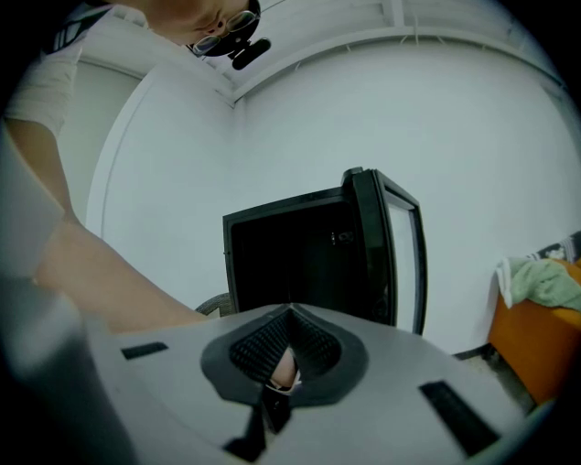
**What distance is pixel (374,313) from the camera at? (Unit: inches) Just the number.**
7.0

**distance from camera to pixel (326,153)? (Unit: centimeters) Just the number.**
83.1

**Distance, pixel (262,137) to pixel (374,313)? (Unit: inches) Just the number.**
54.0

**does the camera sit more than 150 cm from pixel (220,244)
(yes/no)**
No

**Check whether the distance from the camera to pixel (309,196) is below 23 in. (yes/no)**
Yes

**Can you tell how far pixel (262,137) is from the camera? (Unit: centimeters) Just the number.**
107.4

